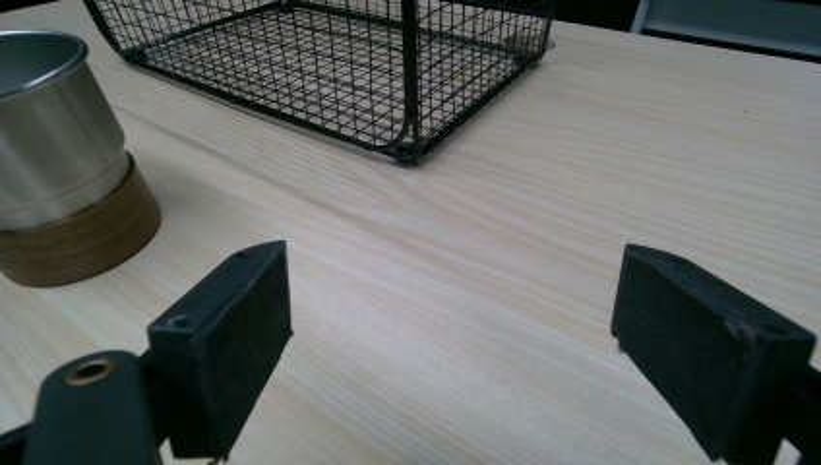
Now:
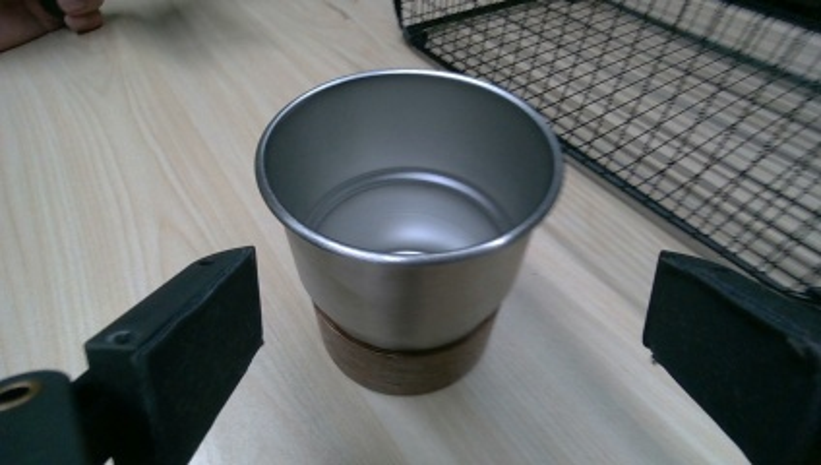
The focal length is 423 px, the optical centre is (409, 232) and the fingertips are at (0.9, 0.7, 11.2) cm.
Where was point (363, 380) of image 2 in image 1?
[28, 279]
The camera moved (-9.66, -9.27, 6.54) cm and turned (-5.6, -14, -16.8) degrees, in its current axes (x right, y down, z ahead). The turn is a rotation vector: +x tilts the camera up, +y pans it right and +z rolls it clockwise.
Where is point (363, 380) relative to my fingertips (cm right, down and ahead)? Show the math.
In image 1: (28, 279)
Lens distortion: small
Without the rotation = (28, 279) rotated by (5.6, 14, 16.8) degrees = (189, 153)
Parallax in y = 153 - 380 = -227 px
Pixels from centre = 153 - 232 = -79 px
Depth = (focal length · move down - pixels from centre · move ahead) / parallax = (423 · (-9.27) - (-79) · 6.54) / (-227) = (-3921.21 - (-516.66)) / (-227) = -3404.55 / (-227) = 15.0 cm
Right of the camera = (x - centre x) · depth / focal length = (363 - 409) · 15.0 / 423 = -1.6 cm
Down from the camera = (y - centre y) · depth / focal length = (380 - 232) · 15.0 / 423 = 5.2 cm
From the fingertips = (right, down, depth) - fingertips = (-1.6, 5.2, 15.0) - (0.9, 0.7, 11.2) = (-2.5, 4.5, 3.8) cm
Would closing now pinch that exact spot? no
